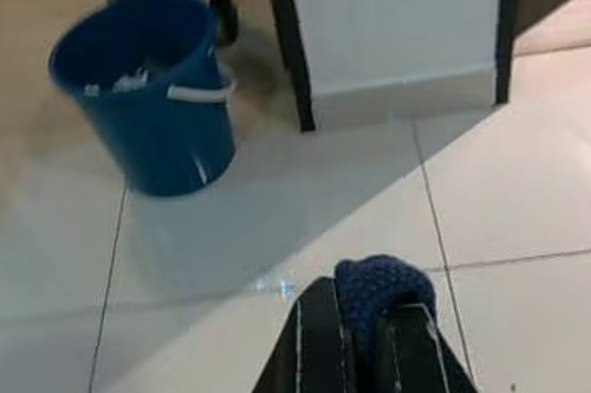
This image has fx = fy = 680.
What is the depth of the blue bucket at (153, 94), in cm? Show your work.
Actual span ≈ 22.1 cm
Opposite edges: (99, 135), (214, 51)
Apparent span = √((214 - 99)² + (135 - 51)²) = 142 px
Depth = focal length × actual span / apparent span = 680 × 22.1 / 142 = 105.8 cm
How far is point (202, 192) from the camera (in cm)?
114.5
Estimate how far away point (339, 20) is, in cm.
102.4
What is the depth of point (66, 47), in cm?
109.4
